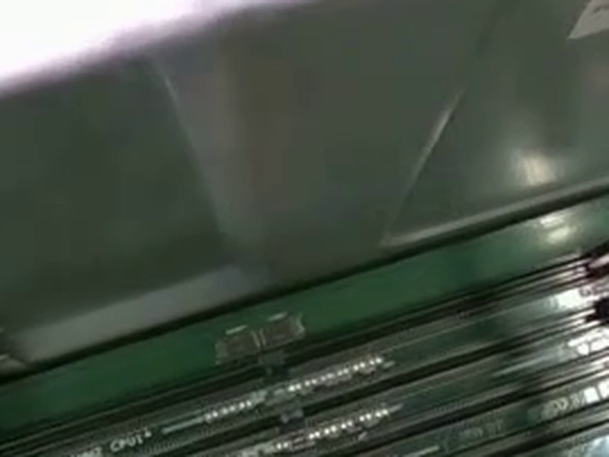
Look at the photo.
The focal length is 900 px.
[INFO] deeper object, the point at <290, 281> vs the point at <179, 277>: The point at <290, 281>.
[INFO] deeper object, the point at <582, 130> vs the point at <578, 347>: The point at <578, 347>.
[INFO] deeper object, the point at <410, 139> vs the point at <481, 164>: The point at <481, 164>.
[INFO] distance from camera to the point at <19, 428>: 176 mm.
